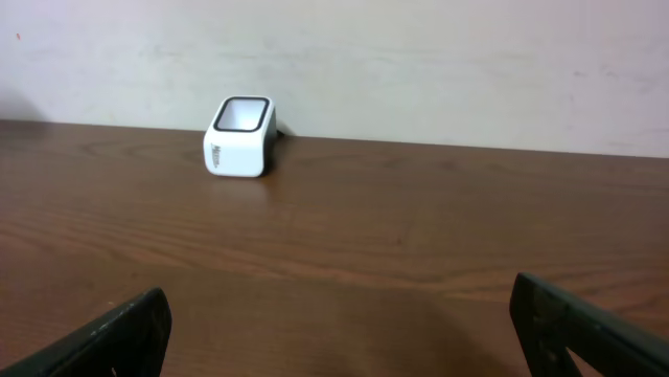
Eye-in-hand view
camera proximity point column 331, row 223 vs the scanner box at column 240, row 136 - point column 331, row 223
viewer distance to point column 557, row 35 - 48.0 cm
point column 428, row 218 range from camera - 41.1 cm
